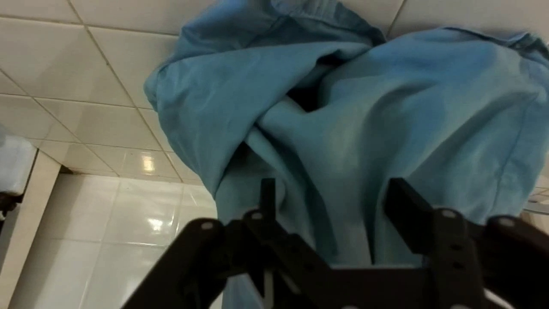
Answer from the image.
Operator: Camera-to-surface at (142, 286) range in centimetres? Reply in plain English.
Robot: The surface at (142, 286) lies at roughly 8.7 cm from the camera.
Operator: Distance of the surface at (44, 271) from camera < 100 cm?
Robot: Yes.
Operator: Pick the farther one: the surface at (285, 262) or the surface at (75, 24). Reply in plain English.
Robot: Checking the surface at (285, 262) against the surface at (75, 24), the farther from the camera turns out to be the surface at (75, 24).
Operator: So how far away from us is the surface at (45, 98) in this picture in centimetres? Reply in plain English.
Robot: The image puts the surface at (45, 98) at a depth of 34.5 cm.
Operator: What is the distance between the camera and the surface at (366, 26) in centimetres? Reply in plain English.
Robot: The z-distance from the camera to the surface at (366, 26) is 20.6 cm.
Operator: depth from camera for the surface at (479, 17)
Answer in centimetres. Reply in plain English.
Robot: Looking through the camera, the surface at (479, 17) is about 20.1 cm away.
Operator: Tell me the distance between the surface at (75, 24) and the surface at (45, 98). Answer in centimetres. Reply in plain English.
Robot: The distance separating the surface at (75, 24) and the surface at (45, 98) is roughly 15.0 cm.
